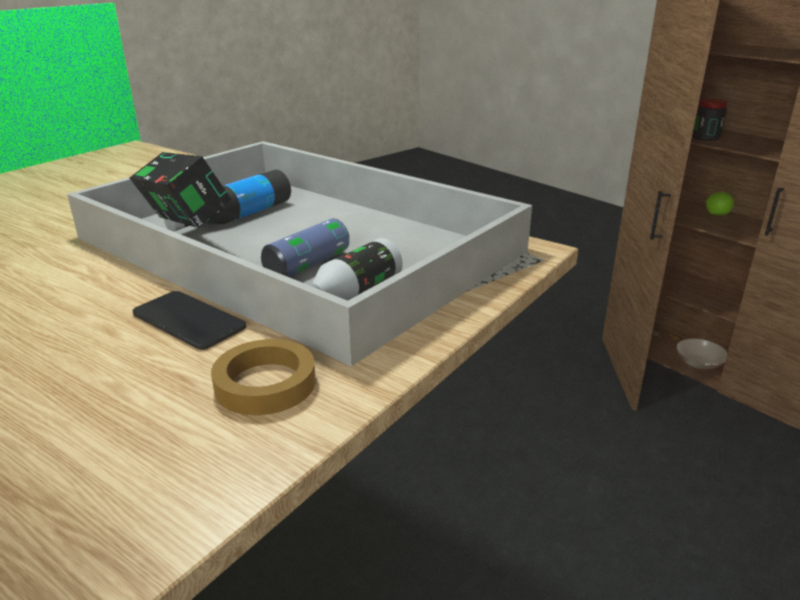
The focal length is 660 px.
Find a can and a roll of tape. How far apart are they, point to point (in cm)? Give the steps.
Can: at (306, 247), depth ≈ 92.4 cm
Roll of tape: at (263, 395), depth ≈ 65.3 cm
Difference across the image ≈ 16.8 cm
Depth difference = 92.4 - 65.3 = 27.1 cm
Distance = sqrt(difference across the image^2 + depth difference^2) = sqrt(16.8^2 + 27.1^2) = 31.9 cm
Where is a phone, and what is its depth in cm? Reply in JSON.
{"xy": [189, 319], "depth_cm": 81.9}
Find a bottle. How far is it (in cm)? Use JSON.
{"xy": [359, 269], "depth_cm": 84.1}
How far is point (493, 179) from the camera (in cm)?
433.3
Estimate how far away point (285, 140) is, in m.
4.259
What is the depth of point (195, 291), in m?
0.897
